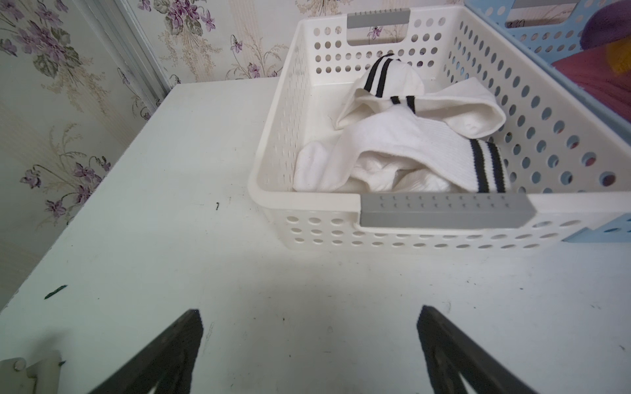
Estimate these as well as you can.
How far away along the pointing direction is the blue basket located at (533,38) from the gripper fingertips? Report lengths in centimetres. around 30.1 cm
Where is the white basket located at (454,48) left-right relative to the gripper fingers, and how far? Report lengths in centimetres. right by 18.3 cm
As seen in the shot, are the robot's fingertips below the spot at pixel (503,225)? yes
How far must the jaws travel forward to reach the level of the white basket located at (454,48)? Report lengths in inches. around 10.5 in
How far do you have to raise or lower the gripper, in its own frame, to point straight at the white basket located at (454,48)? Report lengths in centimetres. up by 11.6 cm
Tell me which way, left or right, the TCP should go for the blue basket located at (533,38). right
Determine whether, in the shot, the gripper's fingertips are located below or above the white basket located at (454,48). below
